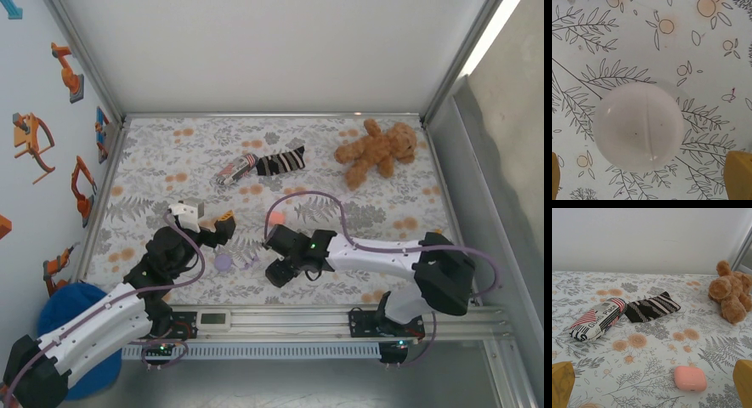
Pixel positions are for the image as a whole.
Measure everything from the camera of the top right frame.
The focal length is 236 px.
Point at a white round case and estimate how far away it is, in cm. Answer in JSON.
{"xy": [638, 128], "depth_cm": 14.0}
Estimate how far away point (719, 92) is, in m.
0.13
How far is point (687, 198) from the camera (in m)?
0.14
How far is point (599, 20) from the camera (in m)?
0.14
